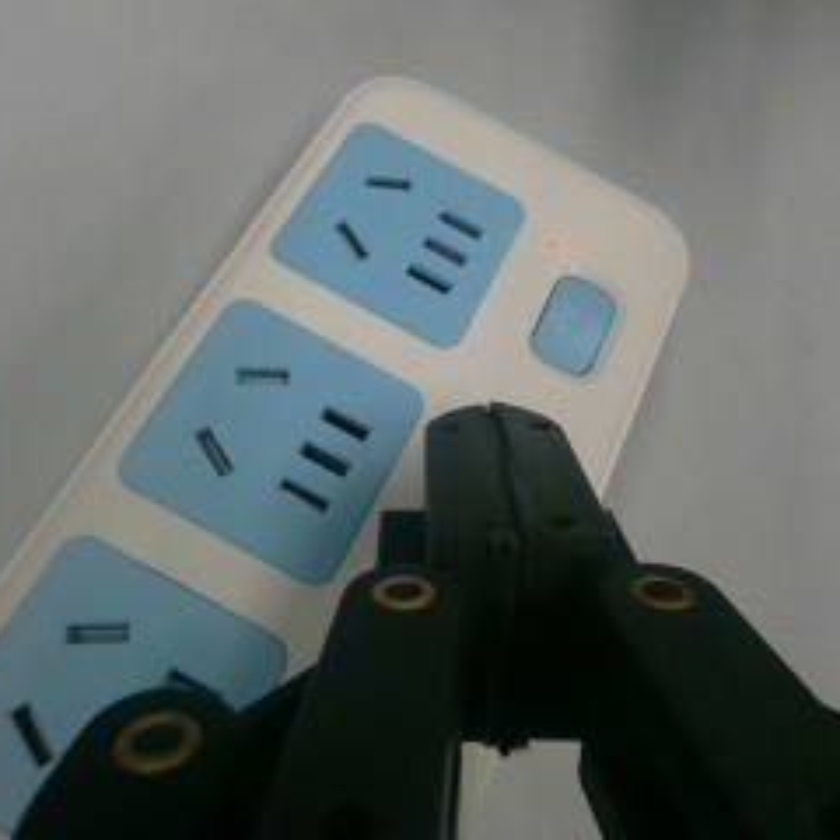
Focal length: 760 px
width of the small blue button	0.4 inches.
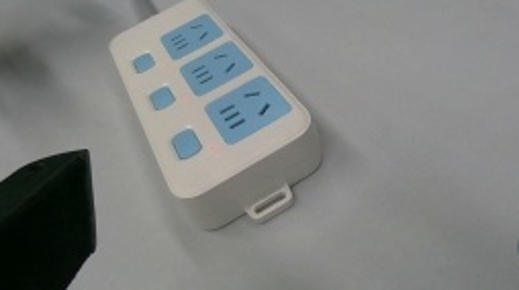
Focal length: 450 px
width of the power strip	2.7 inches.
